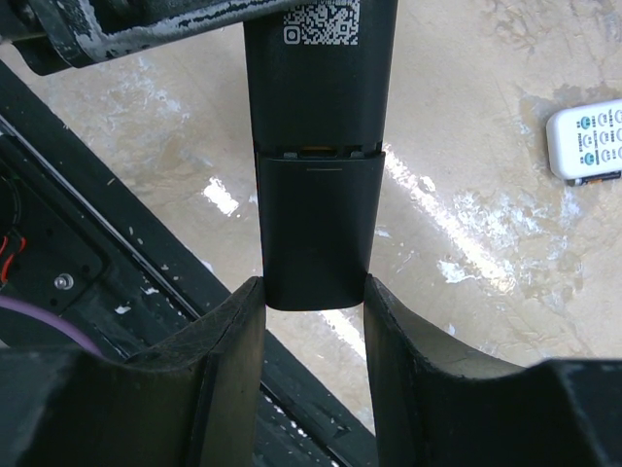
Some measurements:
<question>For this image, determine the depth of the point at x=37, y=93. I need it in centimeters. Return JSON.</question>
<answer>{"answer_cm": 29.5}</answer>
<question>From where the camera stands, is the point at x=435, y=284 or the point at x=271, y=141 closer? Return JSON.</question>
<answer>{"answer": "point at x=271, y=141"}</answer>
<question>Which is nearer in depth, the point at x=96, y=283 or the point at x=285, y=288? Return JSON.</question>
<answer>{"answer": "point at x=285, y=288"}</answer>
<question>What's the 3D distance the point at x=285, y=288 to the point at x=96, y=283? I need it in centimeters. Return JSON.</question>
<answer>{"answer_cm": 23.8}</answer>
<question>I want to know how far the point at x=183, y=138 is from the camera. I need it in centimeters. Return JSON.</question>
<answer>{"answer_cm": 29.5}</answer>
<question>Between the point at x=271, y=141 and the point at x=158, y=305, how far is it? I need it in centimeters. Return JSON.</question>
<answer>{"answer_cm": 24.2}</answer>
